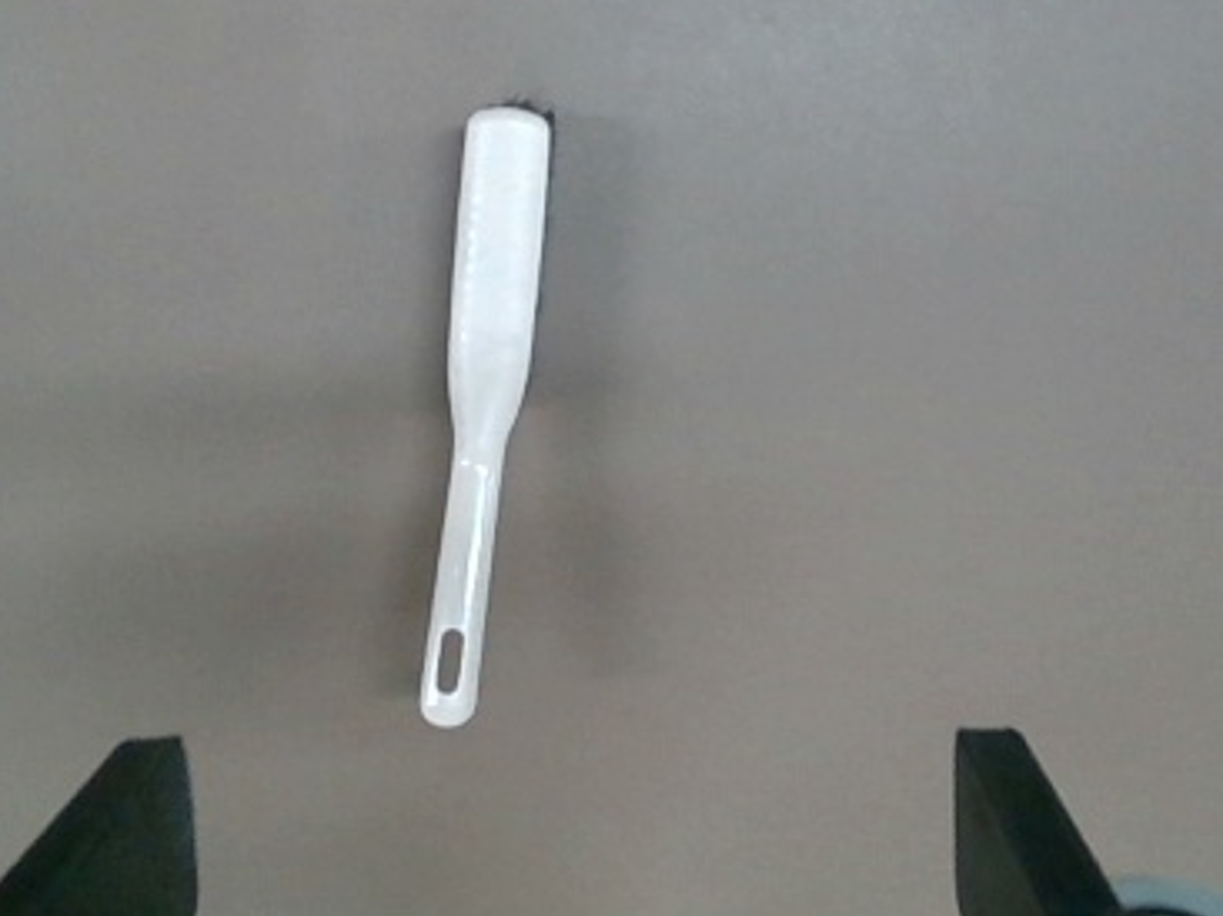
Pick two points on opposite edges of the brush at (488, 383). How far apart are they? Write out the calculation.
Real size ≈ 27.4 cm
Endpoints: (463, 722), (509, 109)
Size in pixels = sqrt((509 - 463)^2 + (722 - 109)^2) = 615 px
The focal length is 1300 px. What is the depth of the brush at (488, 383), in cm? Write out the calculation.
Depth = focal length * real size / size in pixels = 1300 * 27.4 / 615 = 57.9 cm
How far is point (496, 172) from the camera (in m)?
0.585
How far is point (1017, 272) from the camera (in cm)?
63.9
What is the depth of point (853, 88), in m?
0.629
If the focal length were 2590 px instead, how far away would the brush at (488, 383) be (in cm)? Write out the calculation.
Depth = focal length * real size / size in pixels = 2590 * 27.4 / 615 = 115.4 cm
